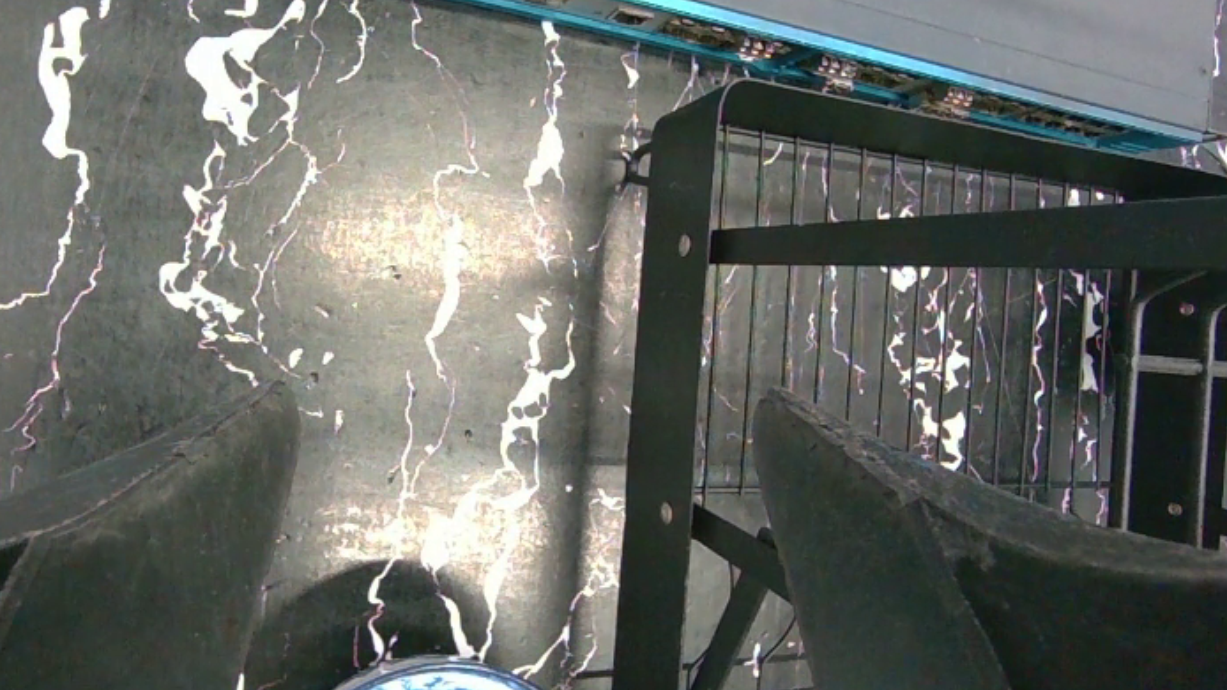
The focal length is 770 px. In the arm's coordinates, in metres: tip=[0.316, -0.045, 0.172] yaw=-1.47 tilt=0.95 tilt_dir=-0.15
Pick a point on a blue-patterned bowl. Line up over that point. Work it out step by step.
Blue-patterned bowl: at (432, 689)
Going straight down, the gripper lands at: (399, 362)
Offset right in the picture ≈ 0.010 m
Offset up in the picture ≈ -0.122 m
Picture right, in the arm's axes = (cos(yaw), sin(yaw)) = (cos(-1.47), sin(-1.47)) = (0.101, -0.995)
Picture up, in the arm's axes = (-sin(yaw), cos(yaw)) = (0.995, 0.101)
Move = offset right × picture right + offset up × picture up = 0.010 × (0.101, -0.995) + (-0.122) × (0.995, 0.101) = (-0.120, -0.022) m
Goal = tip + move = (0.316, -0.045) + (-0.120, -0.022) = (0.196, -0.067) m
Length of the move = √((-0.120)² + (-0.022)²) = 0.122 m
Lined up before moving (within 0.02 m)? 0.122 ≥ 0.02, so no
